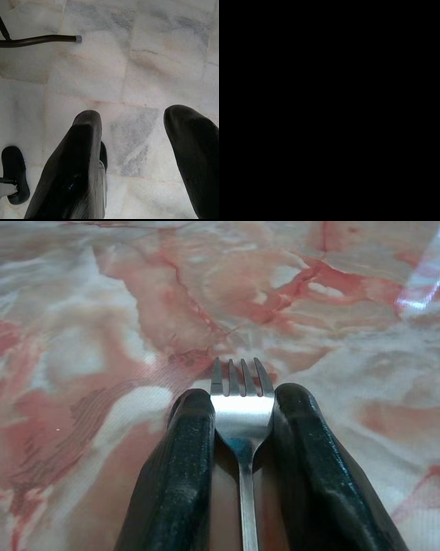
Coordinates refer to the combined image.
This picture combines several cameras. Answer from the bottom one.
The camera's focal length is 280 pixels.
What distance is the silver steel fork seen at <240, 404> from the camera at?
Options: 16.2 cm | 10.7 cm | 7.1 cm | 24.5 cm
10.7 cm
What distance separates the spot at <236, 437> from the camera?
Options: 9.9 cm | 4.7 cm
9.9 cm
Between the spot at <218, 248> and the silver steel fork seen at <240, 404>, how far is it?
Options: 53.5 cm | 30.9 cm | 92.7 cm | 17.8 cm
17.8 cm
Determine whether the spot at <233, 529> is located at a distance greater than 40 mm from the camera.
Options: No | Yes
Yes
